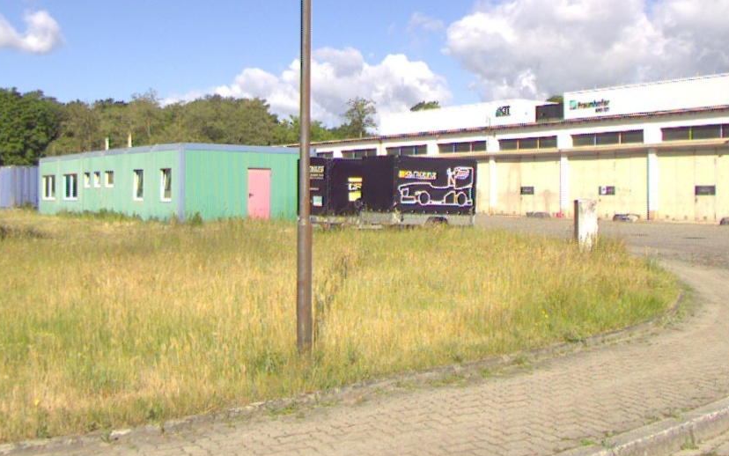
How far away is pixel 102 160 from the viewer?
35.8 metres

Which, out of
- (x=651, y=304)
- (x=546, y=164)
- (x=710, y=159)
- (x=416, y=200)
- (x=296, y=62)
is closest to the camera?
(x=296, y=62)

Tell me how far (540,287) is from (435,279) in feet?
4.65

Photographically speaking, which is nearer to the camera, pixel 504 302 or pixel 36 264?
pixel 504 302

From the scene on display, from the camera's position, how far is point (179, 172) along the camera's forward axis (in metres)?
30.5

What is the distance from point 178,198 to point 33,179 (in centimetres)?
1832

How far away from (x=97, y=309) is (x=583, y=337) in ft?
14.8

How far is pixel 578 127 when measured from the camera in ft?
172

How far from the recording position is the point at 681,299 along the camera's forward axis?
1154cm

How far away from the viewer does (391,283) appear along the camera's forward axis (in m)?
9.87

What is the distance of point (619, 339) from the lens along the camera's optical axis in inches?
342

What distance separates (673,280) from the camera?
1311cm

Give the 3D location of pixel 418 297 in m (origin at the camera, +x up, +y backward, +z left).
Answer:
(-0.67, -9.00, -0.52)

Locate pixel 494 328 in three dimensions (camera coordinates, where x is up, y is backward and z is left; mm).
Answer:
(-853, -8028, -1134)

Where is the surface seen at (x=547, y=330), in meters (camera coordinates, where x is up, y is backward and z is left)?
(-0.88, -8.22, -1.63)

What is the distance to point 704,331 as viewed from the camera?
926 centimetres

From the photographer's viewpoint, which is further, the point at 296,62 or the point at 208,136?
the point at 208,136

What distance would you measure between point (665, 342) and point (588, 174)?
44889 millimetres

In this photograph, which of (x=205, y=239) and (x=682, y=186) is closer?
(x=205, y=239)

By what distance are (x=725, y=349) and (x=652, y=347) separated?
62 centimetres

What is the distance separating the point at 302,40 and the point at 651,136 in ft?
146

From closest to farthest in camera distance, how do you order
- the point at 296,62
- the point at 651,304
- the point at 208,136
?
the point at 296,62
the point at 651,304
the point at 208,136

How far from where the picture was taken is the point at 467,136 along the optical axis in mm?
60049
